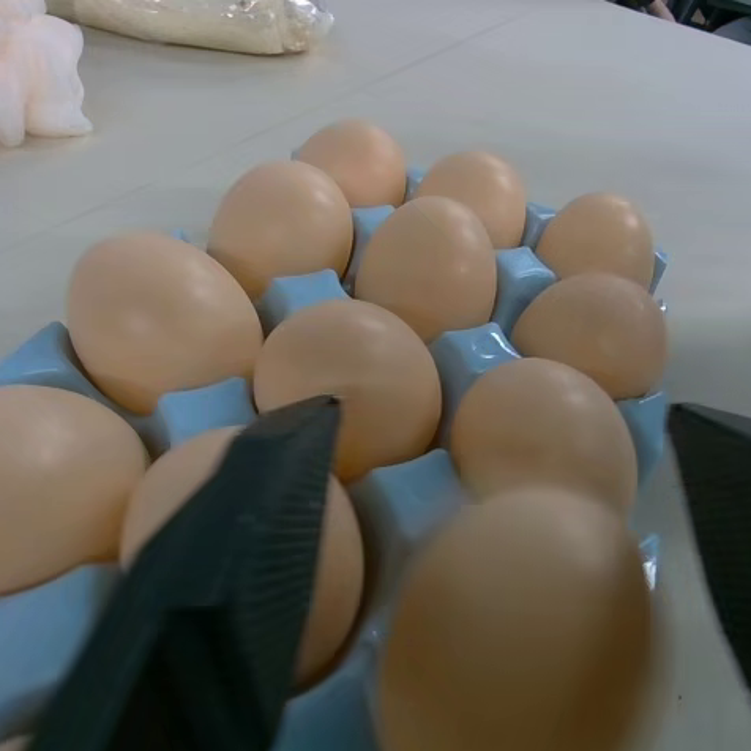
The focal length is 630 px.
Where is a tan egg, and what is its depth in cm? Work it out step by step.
Position in the image: (161, 322)
Edges: (75, 345), (238, 286)
Apparent span = √((238 - 75)² + (345 - 286)²) = 173 px
Actual span ≈ 3.6 cm
Distance from the camera = focal length × actual span / apparent span = 630 × 3.6 / 173 = 13.1 cm
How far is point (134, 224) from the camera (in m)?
0.234
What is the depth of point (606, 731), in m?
0.077
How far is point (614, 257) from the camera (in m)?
0.187
